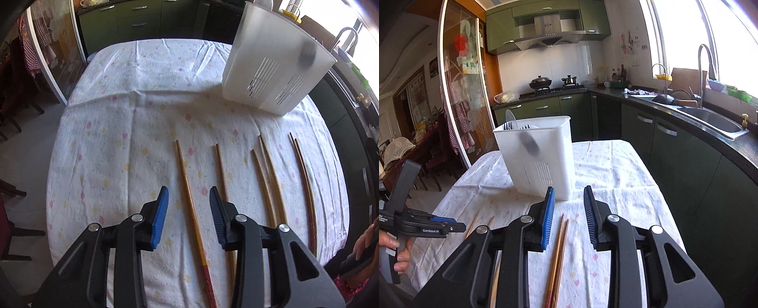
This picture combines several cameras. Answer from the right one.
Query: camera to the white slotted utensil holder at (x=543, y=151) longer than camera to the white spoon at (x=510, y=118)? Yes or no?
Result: No
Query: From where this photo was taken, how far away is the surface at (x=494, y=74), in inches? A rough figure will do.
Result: 70in
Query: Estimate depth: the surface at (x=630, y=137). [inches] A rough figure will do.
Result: 37in
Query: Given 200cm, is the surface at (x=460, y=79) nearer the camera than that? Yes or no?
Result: Yes
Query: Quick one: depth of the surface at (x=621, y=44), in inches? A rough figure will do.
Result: 57in
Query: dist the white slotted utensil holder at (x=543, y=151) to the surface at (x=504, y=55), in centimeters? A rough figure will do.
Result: 243cm
